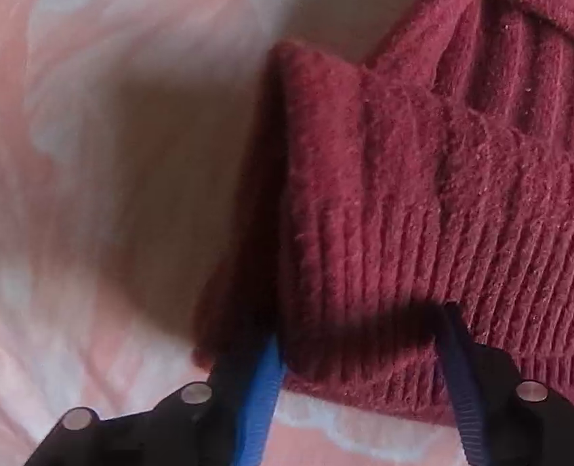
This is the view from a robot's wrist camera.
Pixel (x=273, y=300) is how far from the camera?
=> 12.2cm.
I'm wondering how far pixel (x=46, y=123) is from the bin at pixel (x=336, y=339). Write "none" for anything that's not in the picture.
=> none
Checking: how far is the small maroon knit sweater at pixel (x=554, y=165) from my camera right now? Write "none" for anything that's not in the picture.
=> 11.4cm.
